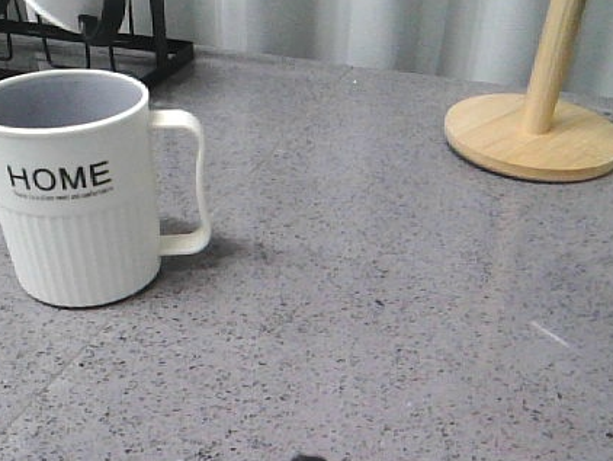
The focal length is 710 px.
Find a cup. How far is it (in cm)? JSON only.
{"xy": [61, 135], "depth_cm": 29.6}
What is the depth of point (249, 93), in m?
0.613
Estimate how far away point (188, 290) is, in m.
0.375
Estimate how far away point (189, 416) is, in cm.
30.0
